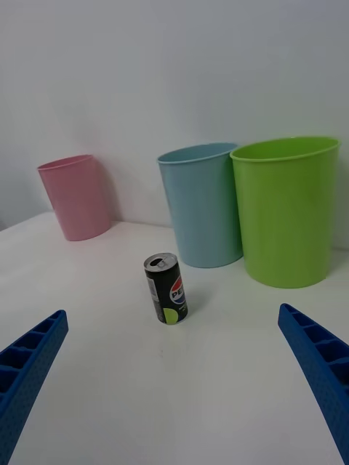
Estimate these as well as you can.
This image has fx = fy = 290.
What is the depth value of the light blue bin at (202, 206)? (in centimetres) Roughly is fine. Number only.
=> 52
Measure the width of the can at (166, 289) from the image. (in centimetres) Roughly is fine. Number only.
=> 5
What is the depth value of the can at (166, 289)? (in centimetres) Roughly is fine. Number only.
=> 43
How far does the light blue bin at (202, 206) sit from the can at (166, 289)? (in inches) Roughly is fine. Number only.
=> 7
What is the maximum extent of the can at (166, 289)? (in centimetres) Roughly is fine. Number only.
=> 11
